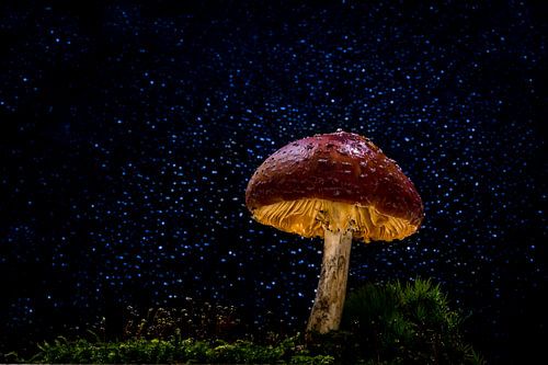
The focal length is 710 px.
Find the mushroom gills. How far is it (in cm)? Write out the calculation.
Pixel: (326, 216)
Opposite edges: (253, 212), (418, 227)
Span in pixels = √((418 - 253)² + (227 - 212)²) = 166 px
Physical span ≈ 8.8 cm
Depth = focal length × physical span / span in pixels = 710 × 8.8 / 166 = 37.6 cm
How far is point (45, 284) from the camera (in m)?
0.44
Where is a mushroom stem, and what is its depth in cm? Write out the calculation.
Pixel: (331, 282)
Opposite edges: (322, 332), (341, 230)
Span in pixels = √((341 - 322)² + (332 - 230)²) = 104 px
Physical span ≈ 5.2 cm
Depth = focal length × physical span / span in pixels = 710 × 5.2 / 104 = 35.5 cm
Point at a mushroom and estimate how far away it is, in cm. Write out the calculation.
Pixel: (333, 206)
Opposite edges: (320, 136), (338, 327)
Span in pixels = √((338 - 320)² + (327 - 136)²) = 192 px
Physical span ≈ 9.2 cm
Depth = focal length × physical span / span in pixels = 710 × 9.2 / 192 = 34.0 cm
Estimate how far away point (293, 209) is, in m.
0.37
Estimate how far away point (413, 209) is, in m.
0.34
